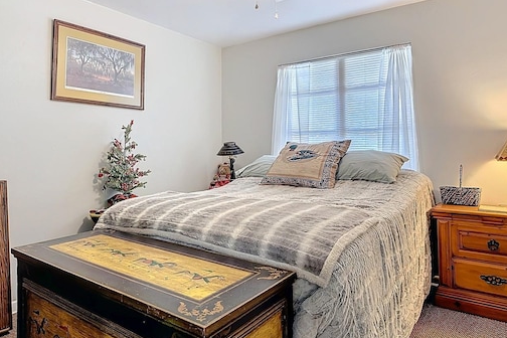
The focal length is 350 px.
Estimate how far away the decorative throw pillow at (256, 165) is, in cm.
338.5
